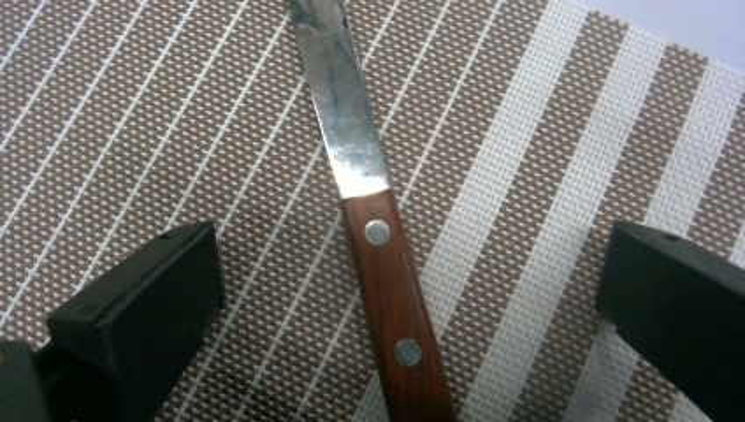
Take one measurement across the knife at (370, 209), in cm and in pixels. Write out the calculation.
Real size: about 1.2 cm
Edge pixels: (344, 216), (395, 204)
Apparent size = sqrt((395 - 344)^2 + (216 - 204)^2) = 52 px
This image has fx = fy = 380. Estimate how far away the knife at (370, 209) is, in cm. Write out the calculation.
Distance = focal length * real size / apparent size = 380 * 1.2 / 52 = 8.8 cm
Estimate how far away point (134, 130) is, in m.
0.101
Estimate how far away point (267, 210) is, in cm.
9.7
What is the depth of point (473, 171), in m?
0.098
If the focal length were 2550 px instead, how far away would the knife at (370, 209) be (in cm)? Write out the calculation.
Distance = focal length * real size / apparent size = 2550 * 1.2 / 52 = 58.8 cm
